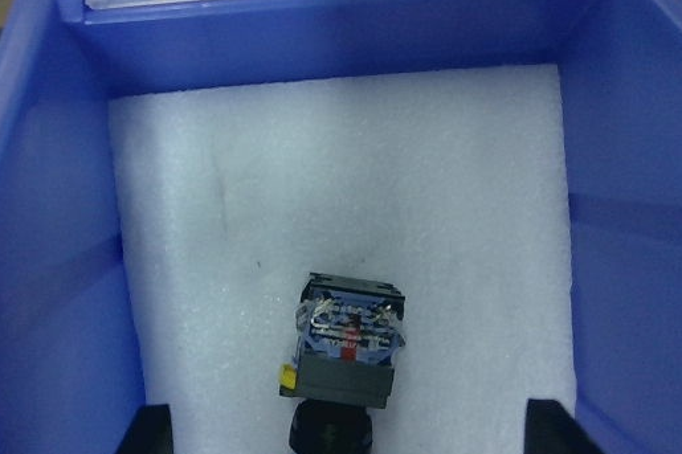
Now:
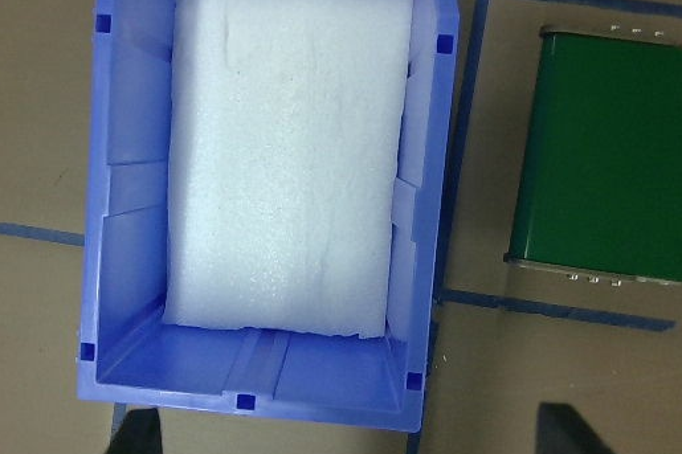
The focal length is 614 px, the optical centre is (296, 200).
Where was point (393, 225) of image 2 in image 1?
out of view
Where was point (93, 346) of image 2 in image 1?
out of view
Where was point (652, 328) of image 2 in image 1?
out of view
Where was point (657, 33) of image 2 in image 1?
out of view
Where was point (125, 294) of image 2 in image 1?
out of view
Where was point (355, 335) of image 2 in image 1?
out of view
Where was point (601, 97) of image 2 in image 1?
out of view
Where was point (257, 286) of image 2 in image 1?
out of view
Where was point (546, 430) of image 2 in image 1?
on the gripper
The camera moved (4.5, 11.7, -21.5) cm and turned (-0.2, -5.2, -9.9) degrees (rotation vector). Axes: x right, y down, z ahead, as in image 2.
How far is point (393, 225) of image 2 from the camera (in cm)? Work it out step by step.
Match in image 1: out of view, so can't triangulate
Estimated depth: about 45.1 cm
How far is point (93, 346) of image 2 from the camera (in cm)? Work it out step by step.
Match in image 1: out of view, so can't triangulate
Estimated depth: about 36.4 cm
